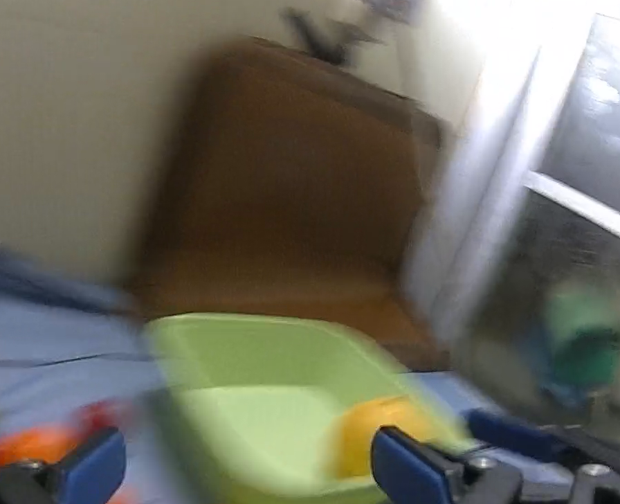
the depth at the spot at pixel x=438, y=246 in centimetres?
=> 69.7 cm
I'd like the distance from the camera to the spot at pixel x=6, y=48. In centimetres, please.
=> 32.4 cm
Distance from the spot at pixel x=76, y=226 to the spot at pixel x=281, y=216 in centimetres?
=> 20.4 cm
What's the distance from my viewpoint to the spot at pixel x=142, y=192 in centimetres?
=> 44.8 cm
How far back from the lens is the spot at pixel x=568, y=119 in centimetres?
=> 61.3 cm
